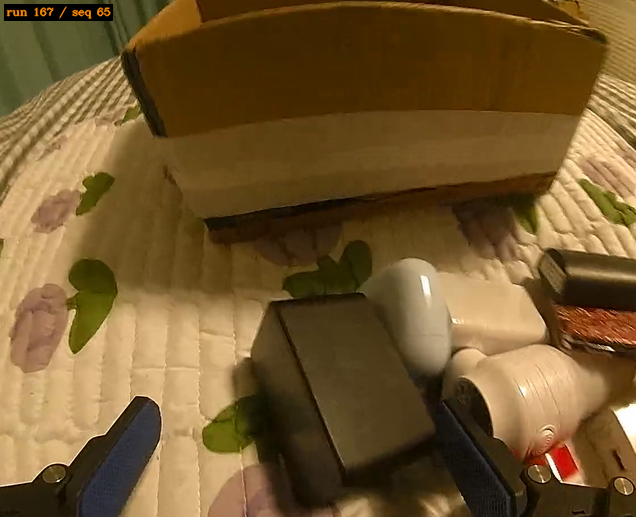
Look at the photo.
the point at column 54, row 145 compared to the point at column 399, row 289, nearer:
The point at column 399, row 289.
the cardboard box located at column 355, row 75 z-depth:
4 inches.
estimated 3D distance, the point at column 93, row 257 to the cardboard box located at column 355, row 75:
6 inches.
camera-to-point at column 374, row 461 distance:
3 inches.
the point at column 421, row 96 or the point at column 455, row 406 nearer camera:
The point at column 455, row 406.
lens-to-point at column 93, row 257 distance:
6 inches.
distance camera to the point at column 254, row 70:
4 inches.
